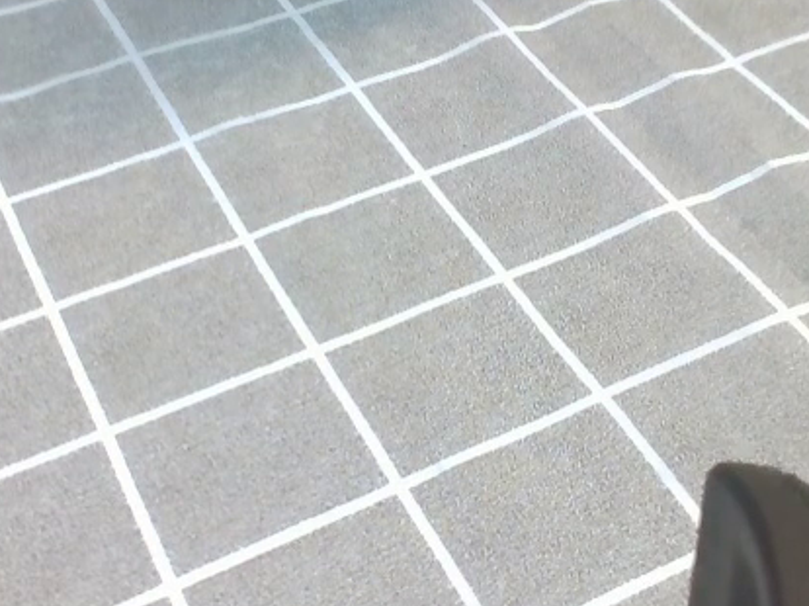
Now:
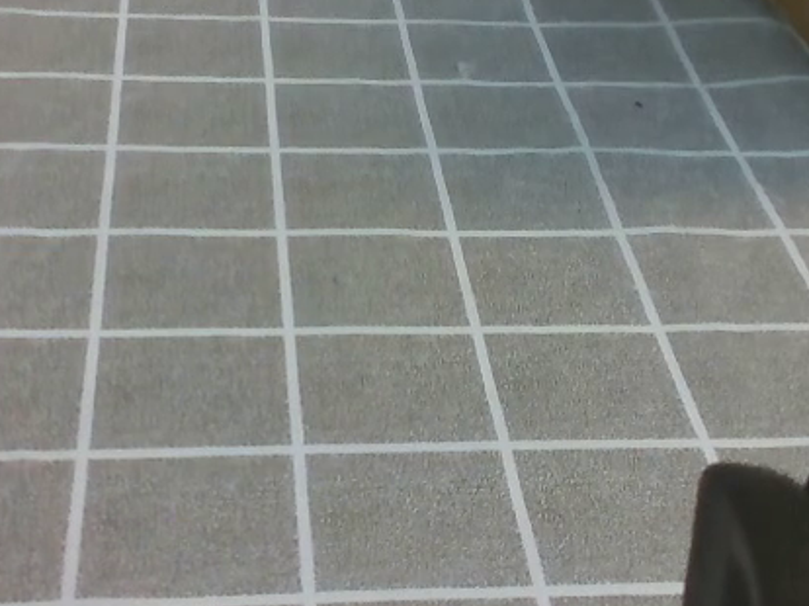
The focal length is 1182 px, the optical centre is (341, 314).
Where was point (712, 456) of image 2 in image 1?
[326, 364]
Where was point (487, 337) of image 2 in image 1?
[64, 312]
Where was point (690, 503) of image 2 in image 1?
[311, 424]
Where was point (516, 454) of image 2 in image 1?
[120, 438]
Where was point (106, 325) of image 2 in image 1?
out of view
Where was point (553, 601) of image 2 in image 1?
[187, 592]
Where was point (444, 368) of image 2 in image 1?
[22, 366]
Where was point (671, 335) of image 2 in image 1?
[260, 241]
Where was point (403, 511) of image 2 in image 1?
[4, 553]
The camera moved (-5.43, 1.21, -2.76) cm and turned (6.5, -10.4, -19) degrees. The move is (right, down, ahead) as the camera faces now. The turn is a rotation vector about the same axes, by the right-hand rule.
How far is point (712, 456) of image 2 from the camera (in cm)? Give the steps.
In image 1: (326, 364)
Lens distortion: small
Corrected for the turn = (326, 364) rotated by (-6.5, 10.4, 19) degrees = (501, 527)
Shift in x = 501 - 712 = -211 px
Pixels from centre = 501 - 341 = 160 px
Depth = (focal length * move right - pixels from centre * move ahead) / shift = (1182 * (-5.43) - 160 * (-2.76)) / (-211) = (-6418.26 - (-441.6)) / (-211) = -5976.66 / (-211) = 28.3 cm
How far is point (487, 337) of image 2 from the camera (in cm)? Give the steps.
In image 1: (64, 312)
Lens distortion: small
Corrected for the turn = (64, 312) rotated by (-6.5, 10.4, 19) degrees = (273, 389)
Shift in x = 273 - 487 = -214 px
Pixels from centre = 273 - 341 = -68 px
Depth = (focal length * move right - pixels from centre * move ahead) / shift = (1182 * (-5.43) - (-68) * (-2.76)) / (-214) = (-6418.26 - 187.68) / (-214) = -6605.94 / (-214) = 30.9 cm
